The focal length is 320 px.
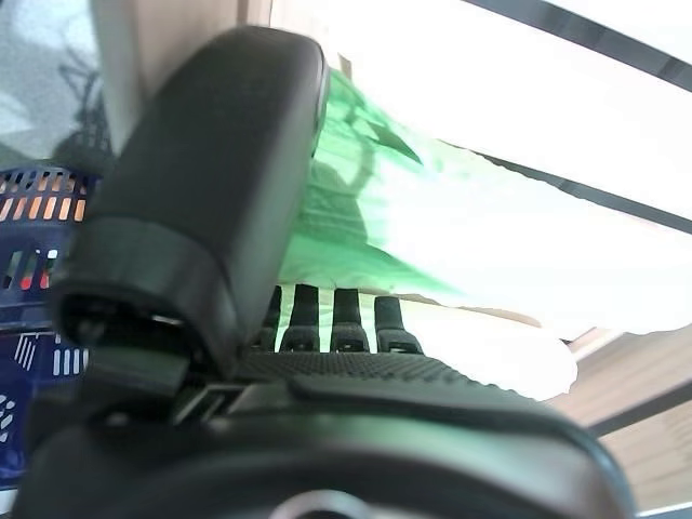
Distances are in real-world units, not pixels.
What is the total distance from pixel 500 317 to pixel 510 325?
1.1 cm

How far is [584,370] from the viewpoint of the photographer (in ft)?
1.010

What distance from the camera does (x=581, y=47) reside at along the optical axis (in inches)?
5.86

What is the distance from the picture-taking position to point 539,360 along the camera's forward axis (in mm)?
259

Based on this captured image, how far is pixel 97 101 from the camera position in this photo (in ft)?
1.487

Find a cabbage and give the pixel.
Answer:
(453, 227)

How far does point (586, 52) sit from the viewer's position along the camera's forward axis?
15.0 centimetres

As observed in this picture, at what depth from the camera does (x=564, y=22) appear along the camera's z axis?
0.144m

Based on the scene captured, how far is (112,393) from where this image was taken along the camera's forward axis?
0.047 meters

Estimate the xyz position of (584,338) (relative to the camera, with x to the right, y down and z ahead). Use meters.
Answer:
(0.255, 0.075, 0.309)

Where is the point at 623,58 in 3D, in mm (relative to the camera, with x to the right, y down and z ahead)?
(146, -96, 151)

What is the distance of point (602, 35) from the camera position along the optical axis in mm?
147

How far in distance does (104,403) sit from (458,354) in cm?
25.0
